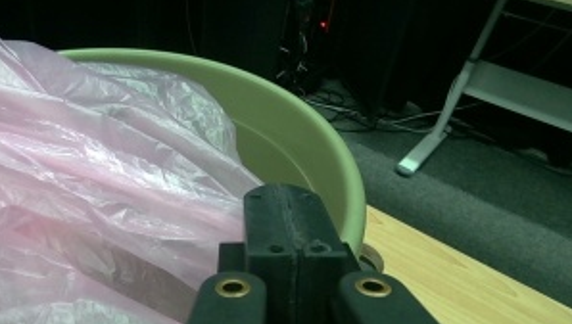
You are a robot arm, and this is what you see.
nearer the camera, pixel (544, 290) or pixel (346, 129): pixel (544, 290)
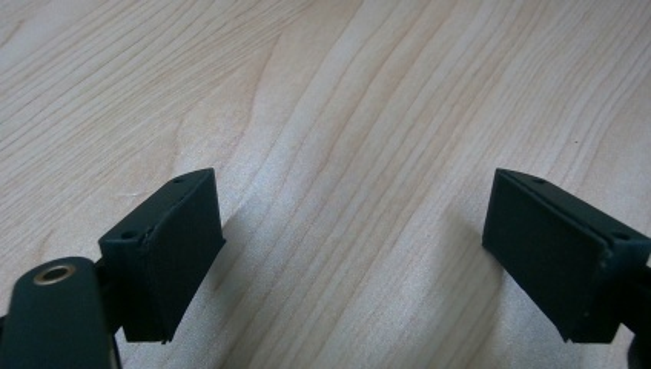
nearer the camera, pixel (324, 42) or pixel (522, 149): pixel (522, 149)
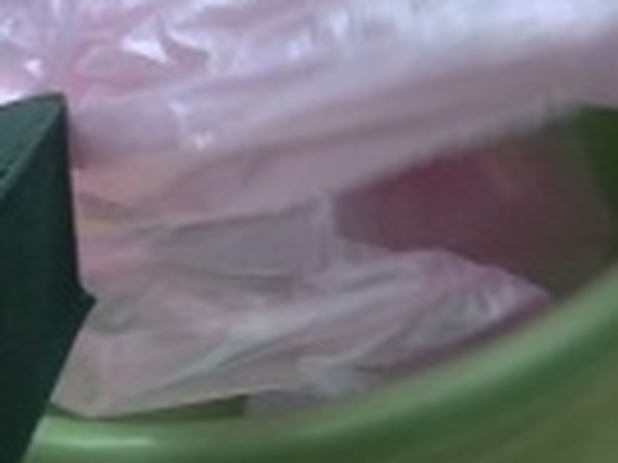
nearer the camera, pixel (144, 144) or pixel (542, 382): pixel (144, 144)
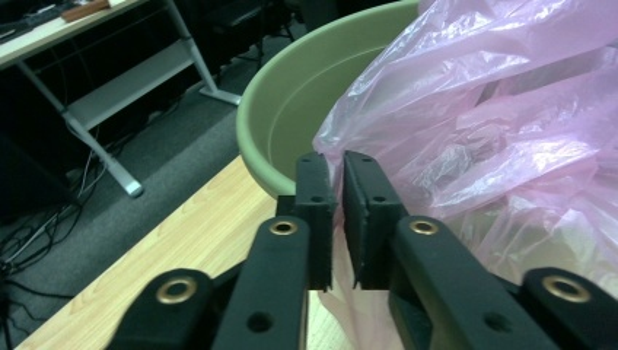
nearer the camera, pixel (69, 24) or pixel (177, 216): pixel (177, 216)
